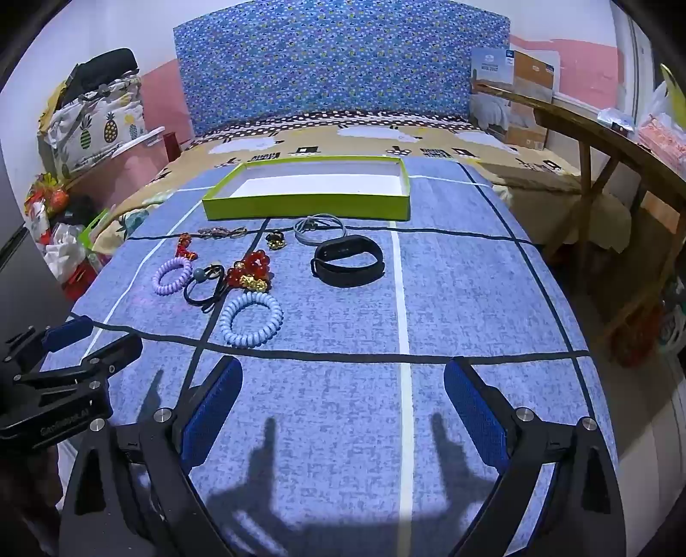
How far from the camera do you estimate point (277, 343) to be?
189 millimetres

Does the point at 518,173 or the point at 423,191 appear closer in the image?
the point at 423,191

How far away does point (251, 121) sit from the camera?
1.232 m

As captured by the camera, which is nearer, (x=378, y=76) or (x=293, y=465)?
(x=293, y=465)

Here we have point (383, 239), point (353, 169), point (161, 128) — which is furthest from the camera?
point (161, 128)

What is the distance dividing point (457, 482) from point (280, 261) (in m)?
0.238

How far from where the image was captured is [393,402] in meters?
0.153

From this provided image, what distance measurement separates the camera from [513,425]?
0.060 meters

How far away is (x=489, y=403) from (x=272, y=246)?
24.8 centimetres

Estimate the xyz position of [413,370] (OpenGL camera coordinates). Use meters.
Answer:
(0.048, -0.056, -0.168)

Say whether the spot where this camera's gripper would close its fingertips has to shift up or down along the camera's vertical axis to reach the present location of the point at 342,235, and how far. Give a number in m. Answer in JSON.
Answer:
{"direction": "up", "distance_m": 0.093}

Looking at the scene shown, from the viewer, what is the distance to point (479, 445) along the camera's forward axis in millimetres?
71

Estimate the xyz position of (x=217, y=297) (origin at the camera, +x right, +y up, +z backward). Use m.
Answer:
(-0.111, -0.008, -0.217)

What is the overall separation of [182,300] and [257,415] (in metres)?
0.143

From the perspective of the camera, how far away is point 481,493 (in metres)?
0.101

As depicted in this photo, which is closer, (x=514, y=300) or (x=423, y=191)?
(x=514, y=300)

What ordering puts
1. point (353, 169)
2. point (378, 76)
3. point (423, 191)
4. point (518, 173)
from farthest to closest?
point (378, 76), point (518, 173), point (353, 169), point (423, 191)

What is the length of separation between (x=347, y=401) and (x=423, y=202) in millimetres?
280

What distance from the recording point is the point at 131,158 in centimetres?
73.1

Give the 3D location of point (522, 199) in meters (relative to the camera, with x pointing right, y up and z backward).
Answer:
(0.484, 0.237, -0.559)

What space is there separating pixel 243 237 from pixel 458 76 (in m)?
1.557

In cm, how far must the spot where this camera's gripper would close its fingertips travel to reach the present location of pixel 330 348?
5.5

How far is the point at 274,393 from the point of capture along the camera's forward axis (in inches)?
6.26

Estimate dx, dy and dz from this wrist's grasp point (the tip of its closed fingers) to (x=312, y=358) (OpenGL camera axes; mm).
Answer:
(-21, -13, -49)

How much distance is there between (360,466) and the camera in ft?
0.408

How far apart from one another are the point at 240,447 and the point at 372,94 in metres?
1.560

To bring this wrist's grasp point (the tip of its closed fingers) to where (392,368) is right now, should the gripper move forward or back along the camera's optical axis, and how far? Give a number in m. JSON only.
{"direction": "forward", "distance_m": 0.041}
